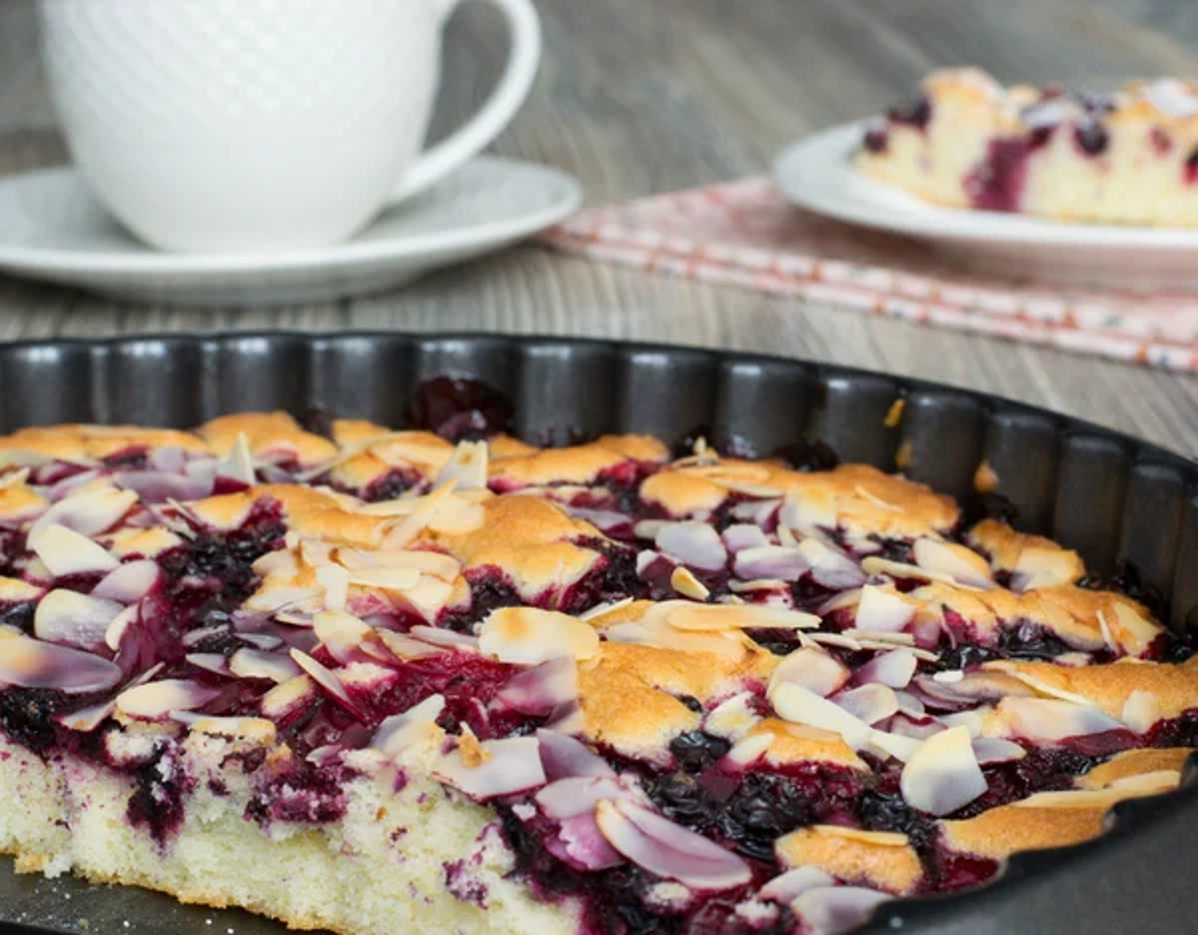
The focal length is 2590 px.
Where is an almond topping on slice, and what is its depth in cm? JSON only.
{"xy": [164, 698], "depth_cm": 36.9}
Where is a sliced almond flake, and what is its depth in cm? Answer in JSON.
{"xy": [1075, 800], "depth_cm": 34.1}
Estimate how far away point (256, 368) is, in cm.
48.0
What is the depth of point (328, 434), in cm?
47.6
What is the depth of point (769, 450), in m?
0.468
